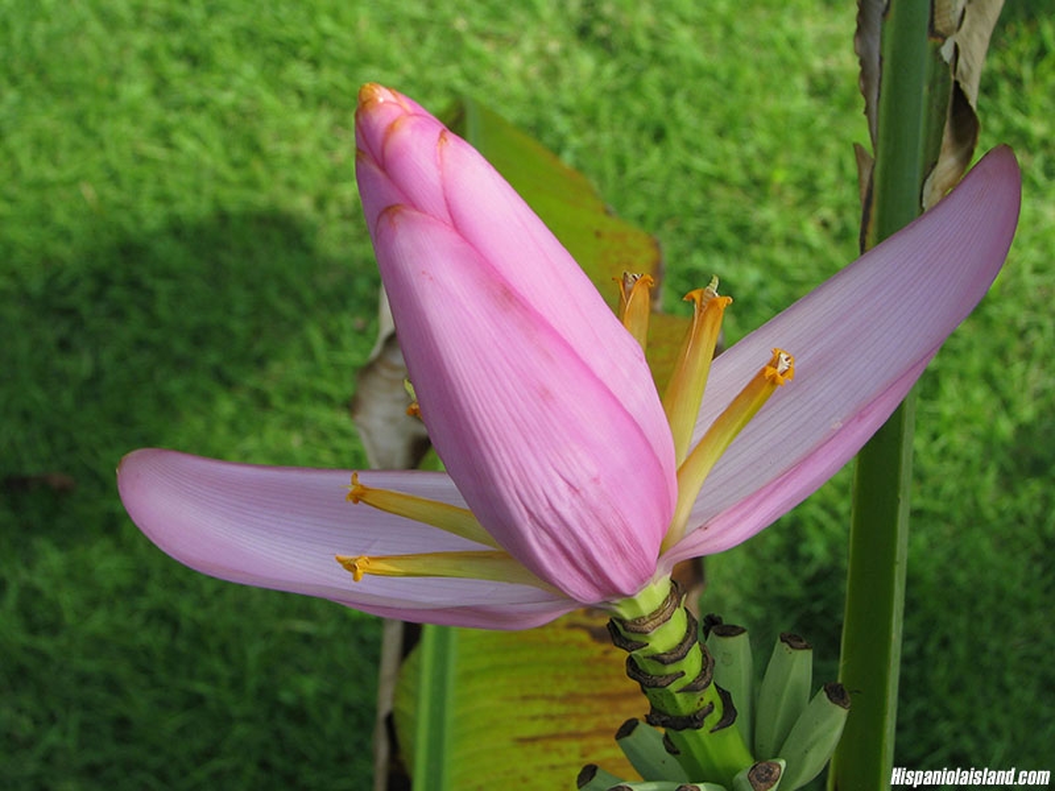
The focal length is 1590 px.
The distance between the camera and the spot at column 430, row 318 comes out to 10.1 inches.
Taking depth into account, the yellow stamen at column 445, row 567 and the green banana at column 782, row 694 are 3.6 inches apart.
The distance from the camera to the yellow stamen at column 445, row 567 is 11.5 inches.
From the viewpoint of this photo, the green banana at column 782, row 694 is 13.5 inches away.
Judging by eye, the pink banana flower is 10.3 inches from the camera.
